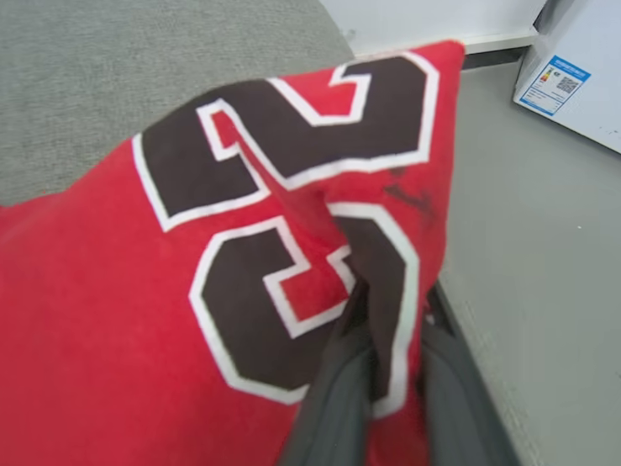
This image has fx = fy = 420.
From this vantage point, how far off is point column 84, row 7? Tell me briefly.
Its depth is about 26.1 centimetres.
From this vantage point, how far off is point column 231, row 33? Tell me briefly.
Its depth is about 26.6 centimetres.
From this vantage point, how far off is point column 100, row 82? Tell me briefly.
Its depth is about 23.4 centimetres.
